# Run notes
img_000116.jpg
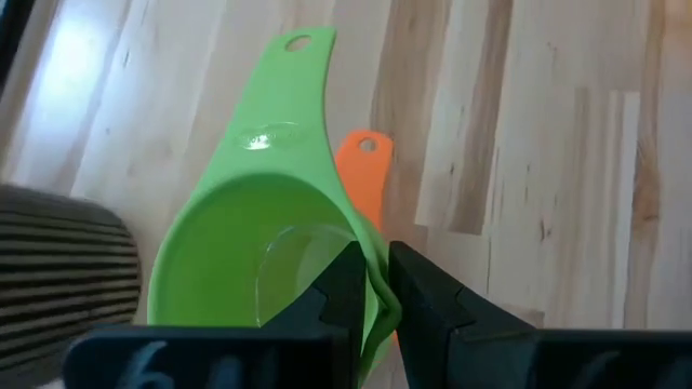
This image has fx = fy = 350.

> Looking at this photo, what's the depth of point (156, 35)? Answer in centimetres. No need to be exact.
29
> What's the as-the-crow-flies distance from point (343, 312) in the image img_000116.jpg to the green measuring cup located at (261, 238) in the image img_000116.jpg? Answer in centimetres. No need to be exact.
8
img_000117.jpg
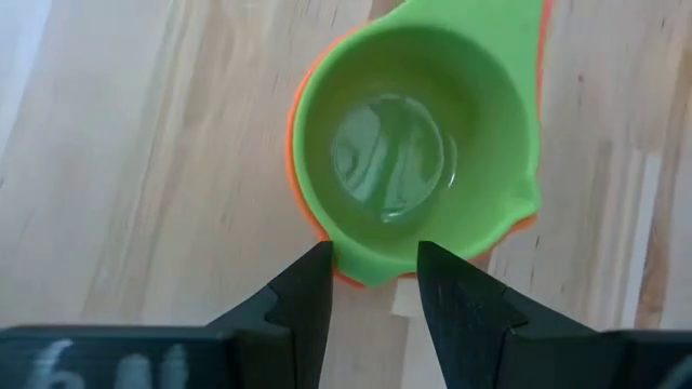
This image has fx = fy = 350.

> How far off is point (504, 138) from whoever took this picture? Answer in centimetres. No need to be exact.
12
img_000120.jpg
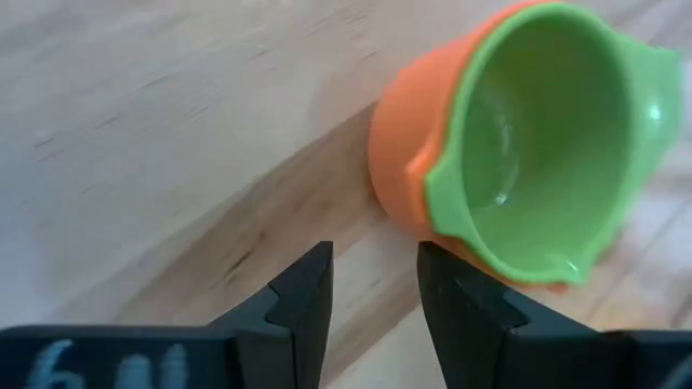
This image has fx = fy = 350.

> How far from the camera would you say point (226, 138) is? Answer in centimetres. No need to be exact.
12
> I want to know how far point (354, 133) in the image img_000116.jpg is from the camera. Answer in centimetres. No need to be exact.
25
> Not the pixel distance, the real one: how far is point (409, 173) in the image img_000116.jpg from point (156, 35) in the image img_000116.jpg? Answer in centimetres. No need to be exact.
24
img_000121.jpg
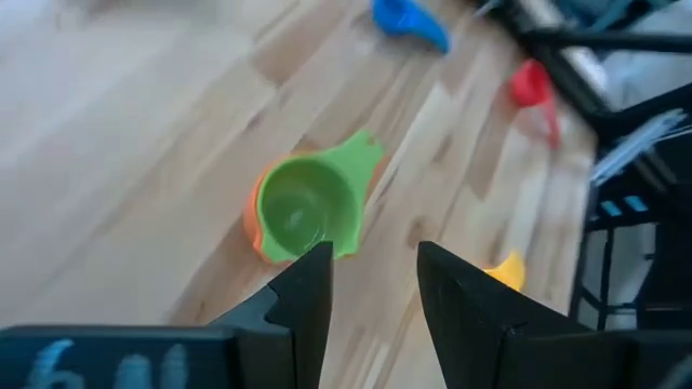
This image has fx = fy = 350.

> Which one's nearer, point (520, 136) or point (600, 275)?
point (520, 136)
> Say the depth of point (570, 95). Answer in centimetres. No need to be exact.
60
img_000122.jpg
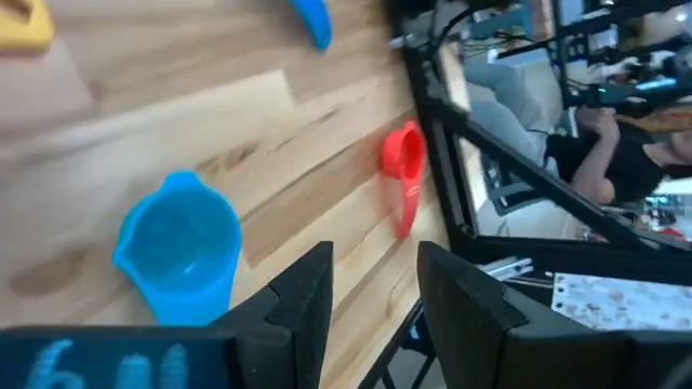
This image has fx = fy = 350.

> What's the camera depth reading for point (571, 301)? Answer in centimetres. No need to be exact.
268
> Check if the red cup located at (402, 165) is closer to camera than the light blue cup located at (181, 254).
no
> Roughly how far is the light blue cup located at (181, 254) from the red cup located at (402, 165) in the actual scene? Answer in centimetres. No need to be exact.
26
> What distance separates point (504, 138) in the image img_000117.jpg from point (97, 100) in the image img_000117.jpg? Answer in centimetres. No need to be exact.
17
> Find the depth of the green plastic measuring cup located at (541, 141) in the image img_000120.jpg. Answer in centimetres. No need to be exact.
14
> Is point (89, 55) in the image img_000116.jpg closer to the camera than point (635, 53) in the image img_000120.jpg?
no
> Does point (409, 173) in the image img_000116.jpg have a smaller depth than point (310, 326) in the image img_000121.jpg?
no
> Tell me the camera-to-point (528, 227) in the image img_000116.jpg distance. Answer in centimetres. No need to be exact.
23
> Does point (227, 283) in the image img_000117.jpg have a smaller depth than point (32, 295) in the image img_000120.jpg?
no
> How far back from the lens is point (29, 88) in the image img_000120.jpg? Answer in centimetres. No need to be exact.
9
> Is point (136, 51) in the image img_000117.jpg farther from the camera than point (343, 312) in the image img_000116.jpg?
yes
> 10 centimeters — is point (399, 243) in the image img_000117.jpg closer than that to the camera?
no
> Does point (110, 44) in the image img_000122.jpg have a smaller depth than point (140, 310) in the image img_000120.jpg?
no
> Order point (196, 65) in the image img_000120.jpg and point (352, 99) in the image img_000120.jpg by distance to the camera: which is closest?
point (196, 65) in the image img_000120.jpg
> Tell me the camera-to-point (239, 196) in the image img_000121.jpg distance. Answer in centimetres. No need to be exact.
29
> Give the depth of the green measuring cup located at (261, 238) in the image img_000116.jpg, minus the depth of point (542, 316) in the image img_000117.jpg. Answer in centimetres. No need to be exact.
7
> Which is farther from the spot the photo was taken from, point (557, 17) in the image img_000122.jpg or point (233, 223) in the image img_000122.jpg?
point (557, 17) in the image img_000122.jpg
